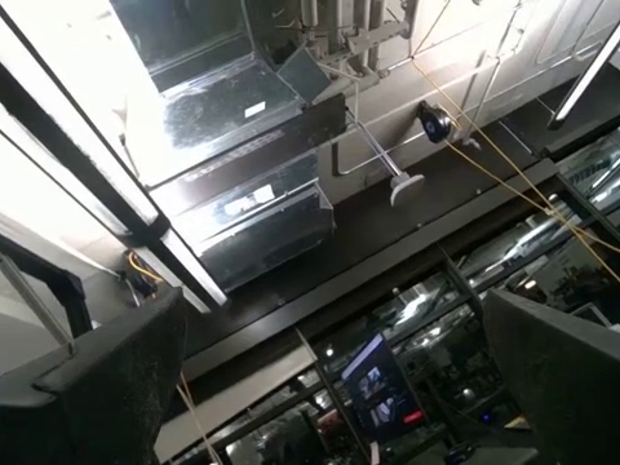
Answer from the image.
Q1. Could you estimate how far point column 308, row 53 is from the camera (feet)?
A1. 6.9 feet

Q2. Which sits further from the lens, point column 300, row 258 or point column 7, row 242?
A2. Point column 300, row 258

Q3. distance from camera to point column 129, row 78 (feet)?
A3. 6.0 feet

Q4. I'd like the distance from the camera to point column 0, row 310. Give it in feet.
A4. 9.6 feet

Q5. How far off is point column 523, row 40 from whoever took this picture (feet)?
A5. 11.4 feet

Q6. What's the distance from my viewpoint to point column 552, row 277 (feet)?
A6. 12.1 feet

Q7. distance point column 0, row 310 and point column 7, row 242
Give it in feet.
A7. 8.8 feet

